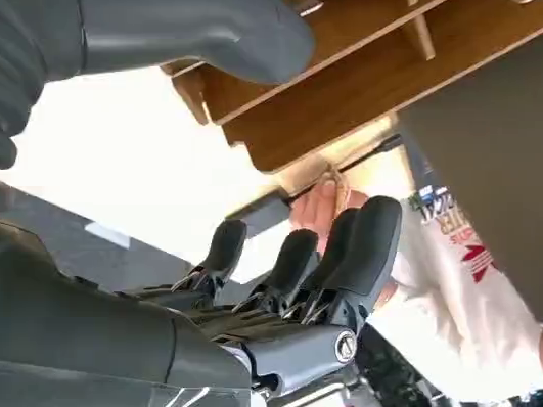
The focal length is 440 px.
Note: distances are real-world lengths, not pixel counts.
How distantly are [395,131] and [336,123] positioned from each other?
28.3 centimetres

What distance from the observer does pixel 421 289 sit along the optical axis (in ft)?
2.785

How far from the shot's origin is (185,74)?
0.200 metres

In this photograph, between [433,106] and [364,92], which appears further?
[433,106]

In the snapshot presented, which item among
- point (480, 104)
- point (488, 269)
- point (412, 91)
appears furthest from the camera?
point (488, 269)

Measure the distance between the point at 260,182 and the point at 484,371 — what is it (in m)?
0.627

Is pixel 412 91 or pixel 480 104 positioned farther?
pixel 480 104

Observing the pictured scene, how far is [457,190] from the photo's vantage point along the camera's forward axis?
343 millimetres

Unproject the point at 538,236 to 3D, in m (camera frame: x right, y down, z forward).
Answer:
(0.187, 0.023, 0.291)

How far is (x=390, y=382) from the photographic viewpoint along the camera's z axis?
185.7 cm

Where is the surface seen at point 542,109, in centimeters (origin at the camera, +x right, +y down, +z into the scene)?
(22.6, -7.9, 35.1)

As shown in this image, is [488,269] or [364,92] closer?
[364,92]

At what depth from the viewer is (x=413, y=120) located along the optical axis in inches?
16.12

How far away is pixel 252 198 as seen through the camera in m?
0.498

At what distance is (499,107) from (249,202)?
271 mm

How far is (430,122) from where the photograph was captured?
1.312 feet

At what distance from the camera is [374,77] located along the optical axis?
20.8 centimetres

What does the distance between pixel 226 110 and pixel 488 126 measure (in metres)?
0.267

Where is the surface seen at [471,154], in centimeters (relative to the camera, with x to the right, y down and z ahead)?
(16.8, -4.1, 35.7)

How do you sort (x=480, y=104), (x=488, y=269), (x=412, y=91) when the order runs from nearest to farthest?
(x=412, y=91) → (x=480, y=104) → (x=488, y=269)

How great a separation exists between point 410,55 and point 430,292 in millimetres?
729

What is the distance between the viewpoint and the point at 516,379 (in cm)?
77.2

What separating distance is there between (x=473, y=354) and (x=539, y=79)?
0.613 meters
